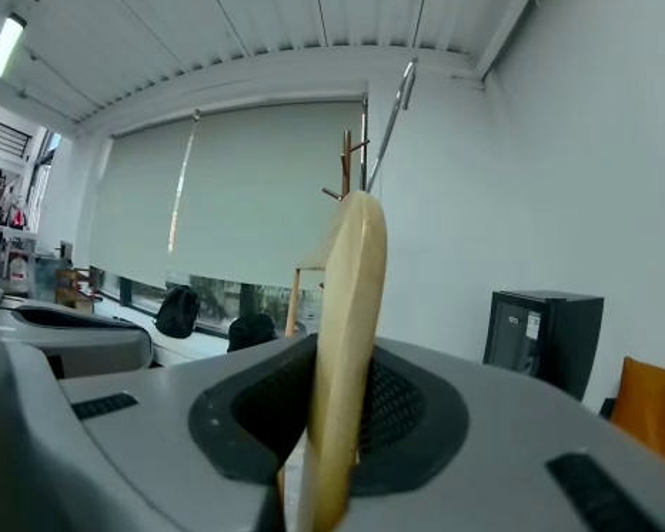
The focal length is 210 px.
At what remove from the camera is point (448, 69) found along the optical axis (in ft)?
3.813

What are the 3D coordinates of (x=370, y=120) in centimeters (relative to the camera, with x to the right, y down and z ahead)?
(28.1, -105.1, 134.0)

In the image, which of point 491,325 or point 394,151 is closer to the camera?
point 491,325

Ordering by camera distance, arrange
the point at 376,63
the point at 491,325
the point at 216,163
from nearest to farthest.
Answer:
1. the point at 491,325
2. the point at 376,63
3. the point at 216,163

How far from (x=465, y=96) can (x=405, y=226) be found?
1.231 m

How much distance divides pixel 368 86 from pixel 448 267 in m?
1.496

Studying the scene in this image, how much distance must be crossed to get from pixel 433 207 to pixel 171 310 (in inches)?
88.82

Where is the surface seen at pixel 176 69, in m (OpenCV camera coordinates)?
(-1.634, -1.941, 1.352)

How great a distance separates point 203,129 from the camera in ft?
5.640

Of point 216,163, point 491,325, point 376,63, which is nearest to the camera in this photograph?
point 491,325

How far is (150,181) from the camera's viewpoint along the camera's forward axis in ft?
5.950

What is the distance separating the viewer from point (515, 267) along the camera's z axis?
1.209 meters

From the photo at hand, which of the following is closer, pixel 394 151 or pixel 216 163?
pixel 394 151

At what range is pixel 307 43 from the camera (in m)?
1.225

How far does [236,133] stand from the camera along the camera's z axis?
1.674 meters

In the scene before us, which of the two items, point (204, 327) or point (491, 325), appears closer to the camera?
point (491, 325)

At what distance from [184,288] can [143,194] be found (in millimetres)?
1196

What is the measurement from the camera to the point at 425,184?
1.314 meters

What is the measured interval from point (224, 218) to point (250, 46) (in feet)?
5.148

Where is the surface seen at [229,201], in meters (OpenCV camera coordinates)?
(-0.893, -0.532, 1.688)

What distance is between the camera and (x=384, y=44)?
118.1cm

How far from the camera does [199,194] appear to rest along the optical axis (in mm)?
1726

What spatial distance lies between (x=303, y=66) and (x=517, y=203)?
196.0 cm
